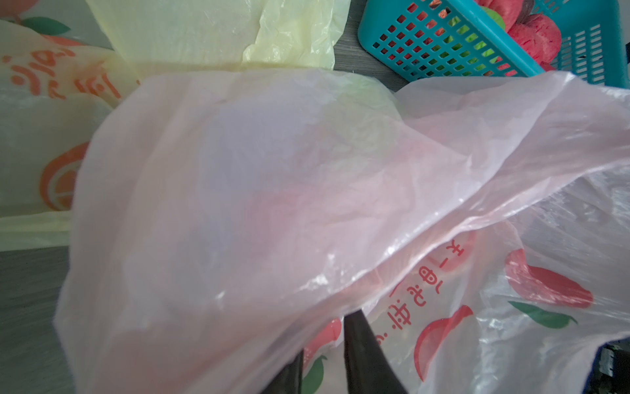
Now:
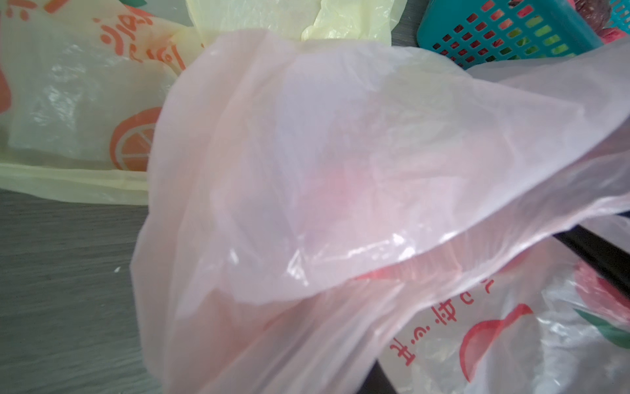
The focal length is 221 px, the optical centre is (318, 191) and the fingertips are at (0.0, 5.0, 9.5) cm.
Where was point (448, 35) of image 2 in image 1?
[384, 34]
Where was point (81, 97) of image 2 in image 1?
out of view
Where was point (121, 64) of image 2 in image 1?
[39, 103]
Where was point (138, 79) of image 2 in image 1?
[64, 116]
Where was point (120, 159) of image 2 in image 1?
[54, 198]
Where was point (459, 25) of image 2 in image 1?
[393, 26]
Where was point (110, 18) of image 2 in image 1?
[21, 56]
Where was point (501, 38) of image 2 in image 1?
[431, 40]
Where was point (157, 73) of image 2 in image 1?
[86, 105]
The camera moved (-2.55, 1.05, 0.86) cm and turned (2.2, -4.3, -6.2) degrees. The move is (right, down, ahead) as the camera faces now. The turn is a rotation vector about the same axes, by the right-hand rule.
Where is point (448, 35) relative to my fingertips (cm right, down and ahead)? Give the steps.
Same point in image 1: (384, 34)
Lens distortion: small
Corrected for the turn = (384, 34) rotated by (-2.2, 4.3, 6.2) degrees = (417, 51)
Disparity in x = 417 - 448 = -31 px
Pixels from centre = 417 - 318 = 99 px
Depth = (focal length · move right - pixels from centre · move ahead) / disparity = (221 · (-2.55) - 99 · 0.86) / (-31) = (-563.55 - 85.14) / (-31) = -648.69 / (-31) = 20.9 cm
Right of the camera ≈ 12.3 cm
Down from the camera ≈ -13.8 cm
From the fingertips = (right, down, depth) - fingertips = (12.3, -13.8, 20.9) - (0.0, 5.0, 9.5) = (12.3, -18.8, 11.4) cm
Between the fingers? no
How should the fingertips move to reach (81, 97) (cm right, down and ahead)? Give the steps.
Same point in image 1: out of view, so can't triangulate
Depth ≈ 11.3 cm
Right of the camera ≈ -12.2 cm
Down from the camera ≈ -4.5 cm
From the fingertips = (right, down, depth) - fingertips = (-12.2, -4.5, 11.3) - (0.0, 5.0, 9.5) = (-12.2, -9.5, 1.8) cm
Between the fingers? no
